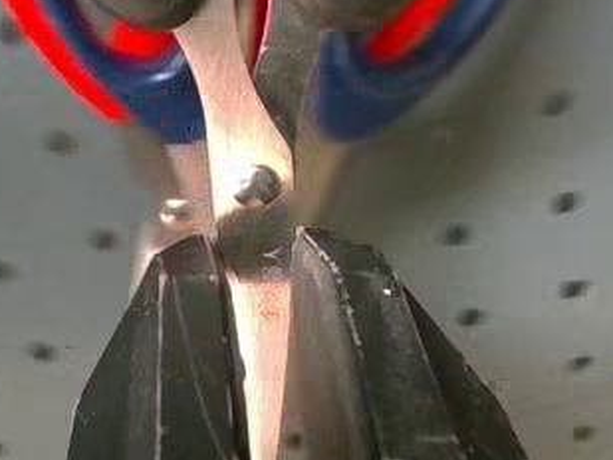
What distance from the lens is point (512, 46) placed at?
0.156 metres

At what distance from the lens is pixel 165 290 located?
82 mm

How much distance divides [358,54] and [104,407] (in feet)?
0.219

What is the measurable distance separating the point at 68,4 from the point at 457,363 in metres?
0.074

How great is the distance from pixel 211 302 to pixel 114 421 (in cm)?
1.7

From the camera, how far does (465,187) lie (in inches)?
6.81

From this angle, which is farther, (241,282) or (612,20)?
(612,20)

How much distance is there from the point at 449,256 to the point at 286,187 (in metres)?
0.090

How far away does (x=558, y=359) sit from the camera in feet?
0.684

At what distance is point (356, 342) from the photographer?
7.9 centimetres

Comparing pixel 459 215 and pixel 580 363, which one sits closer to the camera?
pixel 459 215

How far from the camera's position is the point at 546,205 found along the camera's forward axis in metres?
0.179

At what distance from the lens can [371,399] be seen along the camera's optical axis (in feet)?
0.240

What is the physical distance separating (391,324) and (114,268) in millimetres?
101

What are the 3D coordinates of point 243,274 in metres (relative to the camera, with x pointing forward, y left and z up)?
(0.106, 0.009, -0.006)

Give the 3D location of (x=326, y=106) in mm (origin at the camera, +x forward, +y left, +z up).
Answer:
(121, -3, 19)

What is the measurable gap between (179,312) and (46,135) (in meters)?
0.085

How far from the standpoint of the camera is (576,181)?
0.177 meters

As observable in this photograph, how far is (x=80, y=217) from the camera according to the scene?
161 mm

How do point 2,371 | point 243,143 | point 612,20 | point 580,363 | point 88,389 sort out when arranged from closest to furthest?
point 88,389, point 243,143, point 612,20, point 2,371, point 580,363

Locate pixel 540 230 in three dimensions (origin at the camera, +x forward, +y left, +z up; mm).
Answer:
(183, -51, 0)

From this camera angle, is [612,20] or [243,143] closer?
[243,143]

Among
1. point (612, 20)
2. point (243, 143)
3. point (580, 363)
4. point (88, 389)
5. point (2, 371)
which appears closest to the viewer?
point (88, 389)
